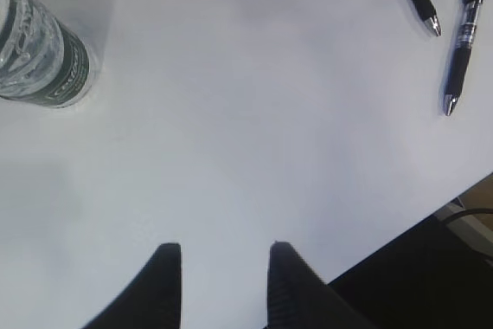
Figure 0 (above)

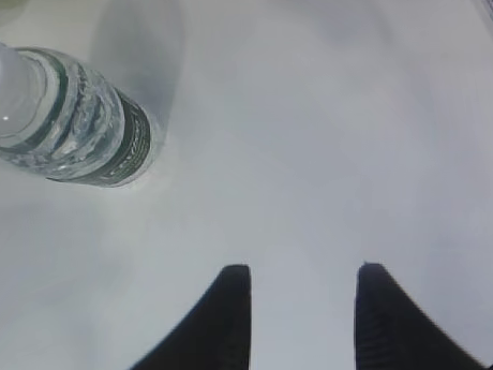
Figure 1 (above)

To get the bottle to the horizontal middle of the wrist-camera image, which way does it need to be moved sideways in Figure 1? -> Right
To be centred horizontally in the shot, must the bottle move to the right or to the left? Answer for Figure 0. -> Right
